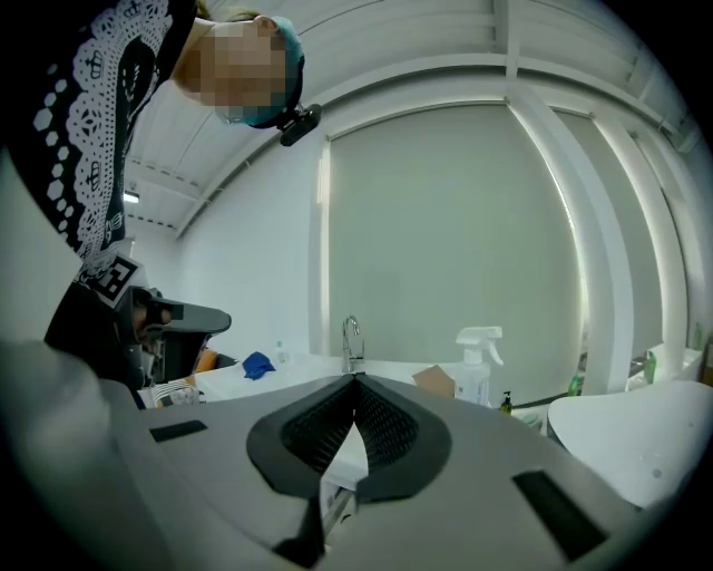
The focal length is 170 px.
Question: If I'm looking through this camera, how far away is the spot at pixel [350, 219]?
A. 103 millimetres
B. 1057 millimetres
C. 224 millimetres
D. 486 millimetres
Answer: B.

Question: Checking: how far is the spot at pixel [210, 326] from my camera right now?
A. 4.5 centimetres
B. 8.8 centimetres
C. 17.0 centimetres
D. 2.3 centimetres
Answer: C.

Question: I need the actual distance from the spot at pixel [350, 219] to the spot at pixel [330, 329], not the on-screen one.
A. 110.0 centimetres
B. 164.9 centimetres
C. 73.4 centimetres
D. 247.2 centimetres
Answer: C.

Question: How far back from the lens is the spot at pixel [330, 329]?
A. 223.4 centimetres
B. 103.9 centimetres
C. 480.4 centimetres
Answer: B.

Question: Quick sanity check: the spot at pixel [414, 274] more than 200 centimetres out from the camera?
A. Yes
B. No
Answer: B.

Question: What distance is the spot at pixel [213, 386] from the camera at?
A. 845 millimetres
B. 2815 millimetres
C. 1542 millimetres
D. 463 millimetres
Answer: D.

